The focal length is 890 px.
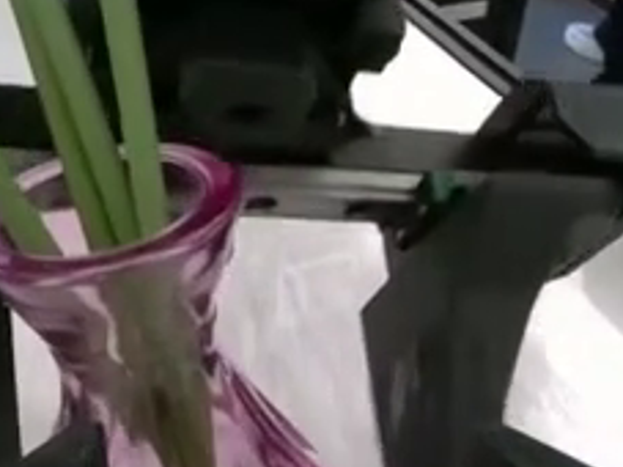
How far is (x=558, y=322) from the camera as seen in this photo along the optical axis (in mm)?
281

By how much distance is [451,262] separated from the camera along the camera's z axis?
0.553 feet

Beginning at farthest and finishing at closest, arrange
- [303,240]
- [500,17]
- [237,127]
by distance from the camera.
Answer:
[500,17] > [303,240] > [237,127]

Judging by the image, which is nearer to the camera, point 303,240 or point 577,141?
point 577,141

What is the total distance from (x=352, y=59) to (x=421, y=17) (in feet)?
1.036

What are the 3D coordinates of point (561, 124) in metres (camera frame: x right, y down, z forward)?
(0.044, -0.019, 0.168)

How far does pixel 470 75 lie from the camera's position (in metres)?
0.416

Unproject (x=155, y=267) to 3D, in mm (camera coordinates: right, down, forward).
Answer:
(-21, 5, 116)

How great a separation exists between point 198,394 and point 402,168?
6.3cm

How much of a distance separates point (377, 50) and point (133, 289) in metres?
0.070

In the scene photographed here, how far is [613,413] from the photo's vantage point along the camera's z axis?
25.1 cm

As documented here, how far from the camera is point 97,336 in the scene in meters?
0.119

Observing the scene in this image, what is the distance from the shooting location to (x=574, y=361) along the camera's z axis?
267mm

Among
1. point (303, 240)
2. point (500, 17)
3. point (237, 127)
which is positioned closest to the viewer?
point (237, 127)

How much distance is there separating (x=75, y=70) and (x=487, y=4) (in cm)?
67.6

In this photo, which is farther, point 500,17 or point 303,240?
point 500,17

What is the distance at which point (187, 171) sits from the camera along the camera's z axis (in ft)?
0.422

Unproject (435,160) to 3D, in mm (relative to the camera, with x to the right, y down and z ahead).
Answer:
(23, -13, 174)

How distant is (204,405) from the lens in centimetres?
13.2

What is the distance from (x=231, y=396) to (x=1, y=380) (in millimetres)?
43

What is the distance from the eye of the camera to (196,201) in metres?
0.124

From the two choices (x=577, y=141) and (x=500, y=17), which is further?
(x=500, y=17)
